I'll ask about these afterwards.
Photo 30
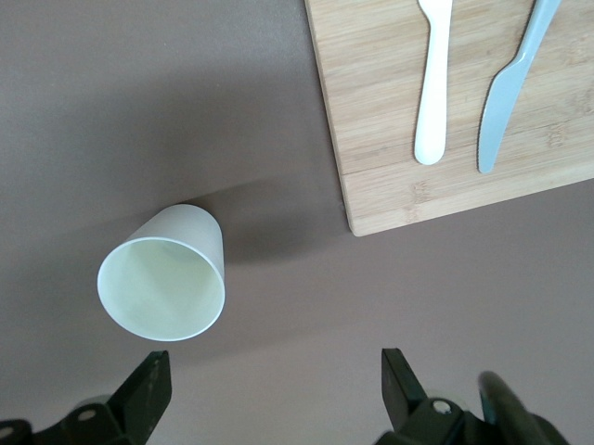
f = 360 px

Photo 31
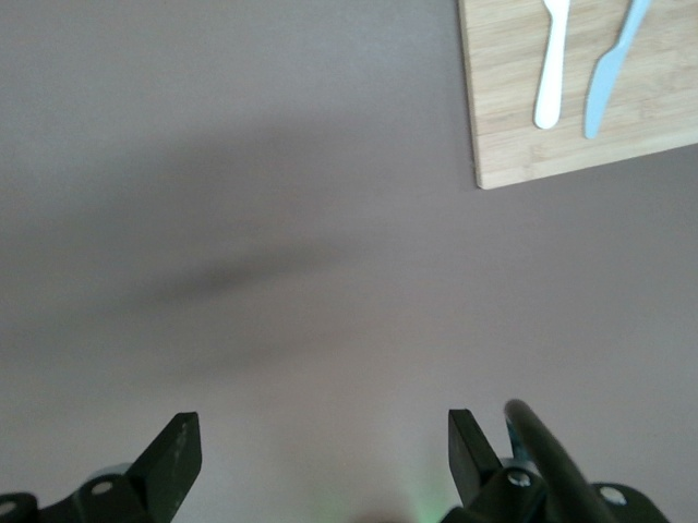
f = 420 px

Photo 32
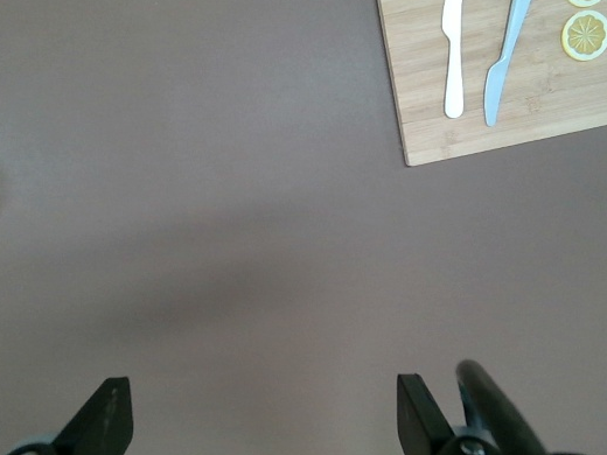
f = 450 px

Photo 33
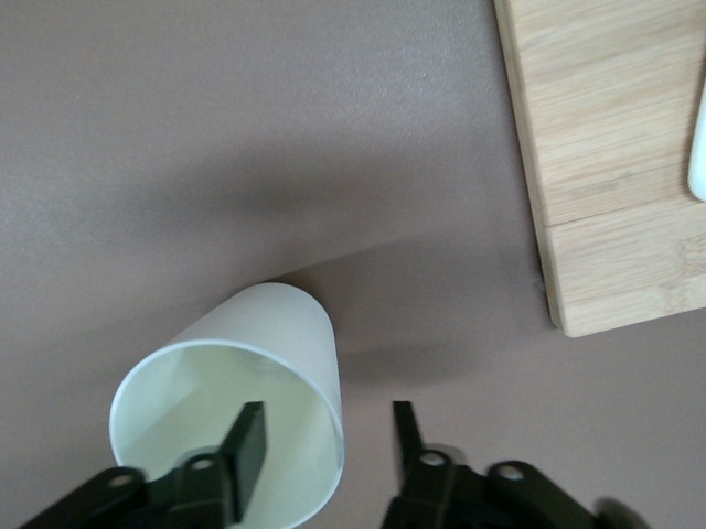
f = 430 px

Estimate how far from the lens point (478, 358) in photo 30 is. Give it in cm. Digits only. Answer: 37.9
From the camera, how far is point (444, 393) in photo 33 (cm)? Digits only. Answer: 21.9
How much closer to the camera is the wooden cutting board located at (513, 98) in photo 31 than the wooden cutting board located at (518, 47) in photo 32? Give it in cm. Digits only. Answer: 16.2
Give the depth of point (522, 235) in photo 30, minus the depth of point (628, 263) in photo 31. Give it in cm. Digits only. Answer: -15.8
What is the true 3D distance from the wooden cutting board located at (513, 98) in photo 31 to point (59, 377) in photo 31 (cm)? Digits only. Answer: 57.7
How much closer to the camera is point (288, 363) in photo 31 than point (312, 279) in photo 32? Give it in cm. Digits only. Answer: 11.4
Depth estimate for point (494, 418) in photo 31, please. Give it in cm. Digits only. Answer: 55.5
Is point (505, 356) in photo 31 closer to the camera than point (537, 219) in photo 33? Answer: No
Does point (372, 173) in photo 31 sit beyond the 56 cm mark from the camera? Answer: No
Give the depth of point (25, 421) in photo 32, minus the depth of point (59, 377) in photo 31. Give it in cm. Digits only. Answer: 15.1
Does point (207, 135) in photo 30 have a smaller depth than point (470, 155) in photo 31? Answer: Yes
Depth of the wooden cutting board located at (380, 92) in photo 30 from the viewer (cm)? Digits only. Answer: 24.7
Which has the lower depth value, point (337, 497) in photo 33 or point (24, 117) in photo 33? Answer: point (24, 117) in photo 33
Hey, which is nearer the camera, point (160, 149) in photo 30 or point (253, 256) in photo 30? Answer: point (160, 149) in photo 30
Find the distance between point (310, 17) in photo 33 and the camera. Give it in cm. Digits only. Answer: 17.1
